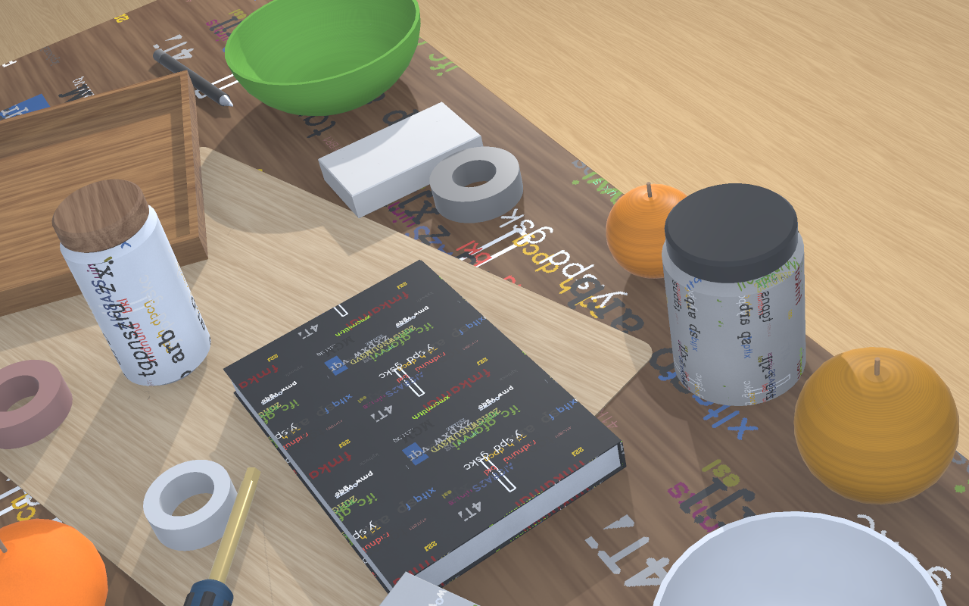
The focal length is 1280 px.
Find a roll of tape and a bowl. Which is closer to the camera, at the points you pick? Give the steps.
Roll of tape: pixel (481, 196), depth ≈ 88.3 cm
Bowl: pixel (323, 52), depth ≈ 109.2 cm
Compare the depths: 88.3 < 109.2
Closer to the camera: roll of tape
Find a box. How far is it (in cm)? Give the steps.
Location: (396, 158)
Edges: (334, 190), (470, 126)
Apparent size = √((470 - 334)² + (190 - 126)²) = 150 px
Physical size ≈ 11.1 cm
Depth = focal length × physical size / apparent size = 1280 × 11.1 / 150 = 94.7 cm
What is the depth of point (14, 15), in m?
3.023
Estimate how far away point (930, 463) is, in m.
0.617
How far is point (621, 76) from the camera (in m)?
2.362
